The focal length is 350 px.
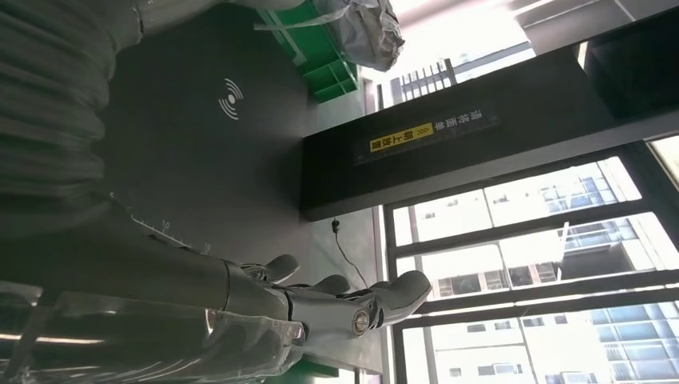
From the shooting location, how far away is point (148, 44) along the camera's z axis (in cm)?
33.1
